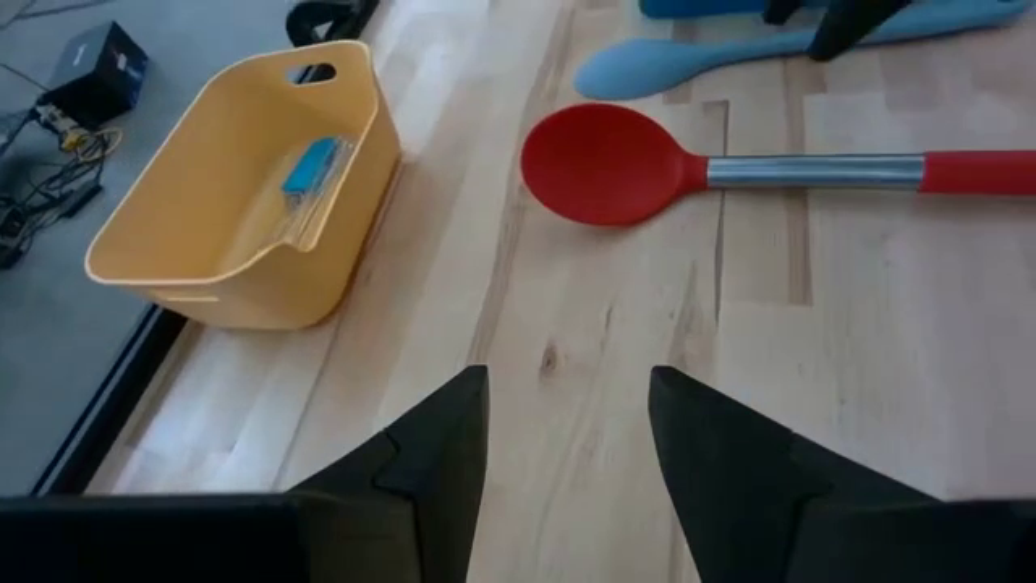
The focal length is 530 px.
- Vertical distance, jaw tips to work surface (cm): 14.8
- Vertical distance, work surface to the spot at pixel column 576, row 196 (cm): 2.2
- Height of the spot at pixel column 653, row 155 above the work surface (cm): 2.1
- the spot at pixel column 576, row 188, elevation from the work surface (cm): 2.5
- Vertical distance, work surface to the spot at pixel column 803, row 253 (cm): 0.0
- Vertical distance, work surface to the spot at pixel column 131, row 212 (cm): 7.5
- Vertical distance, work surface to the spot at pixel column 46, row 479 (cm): 1.7
